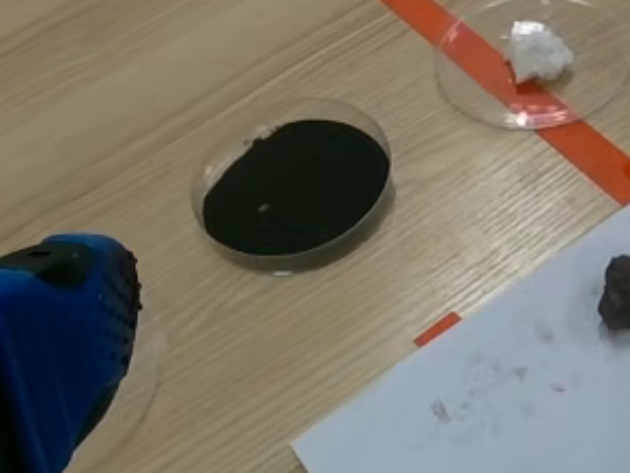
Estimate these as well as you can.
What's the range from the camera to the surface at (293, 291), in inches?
13.6 in.
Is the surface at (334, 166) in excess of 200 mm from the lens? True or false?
True.
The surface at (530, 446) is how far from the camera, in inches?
11.2 in.
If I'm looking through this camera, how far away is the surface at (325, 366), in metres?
0.322 m.
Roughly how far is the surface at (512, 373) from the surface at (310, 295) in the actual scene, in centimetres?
8.8 cm.
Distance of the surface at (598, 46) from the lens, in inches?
15.3 in.
